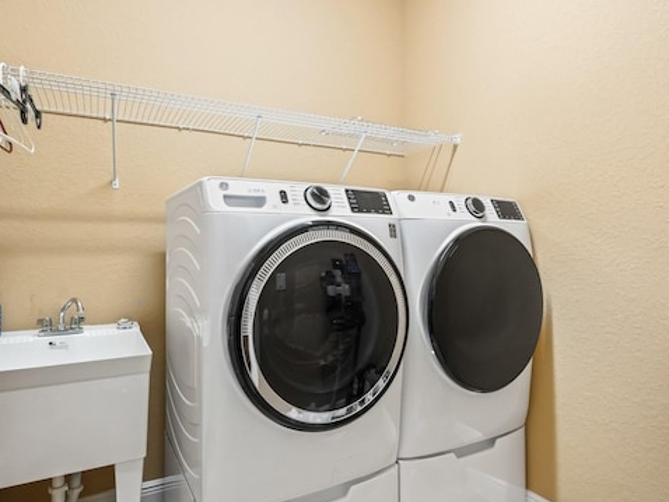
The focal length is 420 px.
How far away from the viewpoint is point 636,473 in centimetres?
152

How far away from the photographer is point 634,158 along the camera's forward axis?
58.7 inches

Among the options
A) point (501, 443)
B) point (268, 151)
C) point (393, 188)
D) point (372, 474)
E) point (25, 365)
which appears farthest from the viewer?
point (393, 188)

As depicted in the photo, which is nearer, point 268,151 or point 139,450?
point 139,450

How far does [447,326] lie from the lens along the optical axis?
4.73 ft

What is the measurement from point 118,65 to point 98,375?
50.6 inches

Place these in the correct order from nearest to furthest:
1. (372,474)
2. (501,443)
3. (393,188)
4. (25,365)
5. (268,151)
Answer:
(25,365) < (372,474) < (501,443) < (268,151) < (393,188)

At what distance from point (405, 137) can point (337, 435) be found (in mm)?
1378

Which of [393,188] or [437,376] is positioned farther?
[393,188]

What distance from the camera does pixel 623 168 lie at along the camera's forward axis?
4.98 ft

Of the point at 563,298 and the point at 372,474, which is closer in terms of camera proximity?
the point at 372,474

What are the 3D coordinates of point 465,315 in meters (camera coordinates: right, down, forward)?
(0.44, 0.22, 1.48)

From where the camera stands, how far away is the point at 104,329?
1.58 meters

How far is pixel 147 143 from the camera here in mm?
1730

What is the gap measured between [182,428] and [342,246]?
83cm

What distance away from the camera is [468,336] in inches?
58.5

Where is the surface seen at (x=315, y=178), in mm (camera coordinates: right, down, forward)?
(-108, -390, 2208)

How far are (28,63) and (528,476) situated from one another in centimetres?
259

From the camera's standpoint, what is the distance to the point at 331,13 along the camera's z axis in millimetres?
2245

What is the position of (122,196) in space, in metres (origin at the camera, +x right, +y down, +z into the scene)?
(-0.90, -0.23, 1.68)

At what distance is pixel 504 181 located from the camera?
1910 millimetres

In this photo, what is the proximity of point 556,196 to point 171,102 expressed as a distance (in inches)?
62.3

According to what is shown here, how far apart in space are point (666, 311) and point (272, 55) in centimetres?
191
